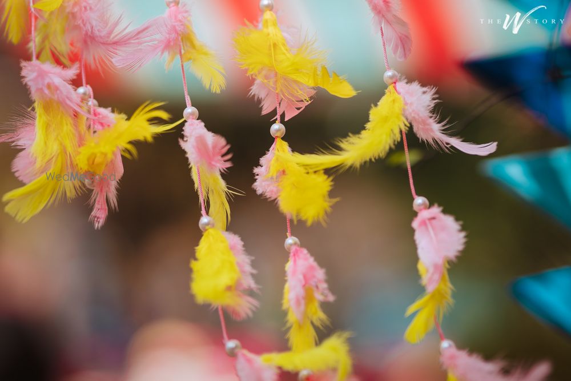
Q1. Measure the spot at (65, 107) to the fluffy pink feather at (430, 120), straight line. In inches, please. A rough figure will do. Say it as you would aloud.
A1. eight inches

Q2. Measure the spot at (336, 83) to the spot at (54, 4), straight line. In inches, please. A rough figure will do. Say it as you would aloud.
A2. six inches

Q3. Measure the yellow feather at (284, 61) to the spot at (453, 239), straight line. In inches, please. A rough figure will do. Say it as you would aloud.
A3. five inches

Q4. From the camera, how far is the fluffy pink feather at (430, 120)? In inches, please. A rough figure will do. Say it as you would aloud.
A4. fifteen inches

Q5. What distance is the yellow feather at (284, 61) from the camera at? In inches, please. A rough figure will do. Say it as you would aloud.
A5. fifteen inches

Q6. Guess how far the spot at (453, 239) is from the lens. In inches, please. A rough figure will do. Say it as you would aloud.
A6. fourteen inches

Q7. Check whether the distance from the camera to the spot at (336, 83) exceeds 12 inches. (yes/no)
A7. yes

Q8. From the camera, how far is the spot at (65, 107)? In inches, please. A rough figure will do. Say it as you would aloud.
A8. fifteen inches

